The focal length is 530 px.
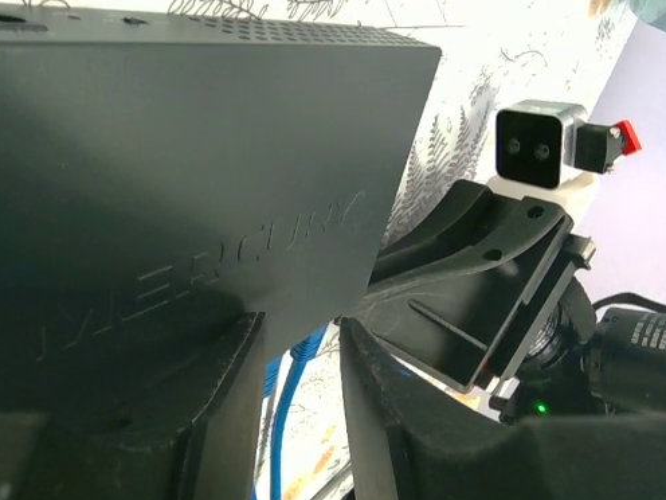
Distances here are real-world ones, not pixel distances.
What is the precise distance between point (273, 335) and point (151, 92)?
96mm

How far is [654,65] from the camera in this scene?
0.634 m

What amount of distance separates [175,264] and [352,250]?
82mm

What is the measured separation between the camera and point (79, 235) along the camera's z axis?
8.6 cm

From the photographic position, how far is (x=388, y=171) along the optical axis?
176mm

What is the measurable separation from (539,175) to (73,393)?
0.263 meters

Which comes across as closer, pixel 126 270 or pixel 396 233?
pixel 126 270

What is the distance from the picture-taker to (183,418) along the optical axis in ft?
0.243

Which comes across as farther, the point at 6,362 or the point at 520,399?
the point at 520,399

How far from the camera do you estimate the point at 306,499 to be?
0.394 m

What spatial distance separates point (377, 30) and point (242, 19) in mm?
59

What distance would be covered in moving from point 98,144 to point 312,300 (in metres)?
0.105

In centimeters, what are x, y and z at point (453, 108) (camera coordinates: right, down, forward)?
(6.0, -7.1, 27.1)

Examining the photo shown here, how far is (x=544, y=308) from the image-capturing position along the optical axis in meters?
0.261

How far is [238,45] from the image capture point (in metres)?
0.097

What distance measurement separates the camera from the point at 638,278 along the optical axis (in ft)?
2.257

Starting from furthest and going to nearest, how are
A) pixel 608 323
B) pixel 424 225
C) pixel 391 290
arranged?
pixel 608 323
pixel 424 225
pixel 391 290

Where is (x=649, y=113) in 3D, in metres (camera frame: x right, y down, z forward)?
(0.376, -0.162, 0.645)

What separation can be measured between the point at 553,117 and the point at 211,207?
8.69 inches

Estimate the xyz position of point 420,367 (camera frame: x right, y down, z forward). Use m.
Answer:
(0.042, 0.056, 0.252)

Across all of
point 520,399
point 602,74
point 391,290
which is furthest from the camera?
point 602,74

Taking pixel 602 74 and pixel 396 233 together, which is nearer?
pixel 396 233

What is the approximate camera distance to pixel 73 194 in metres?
0.082
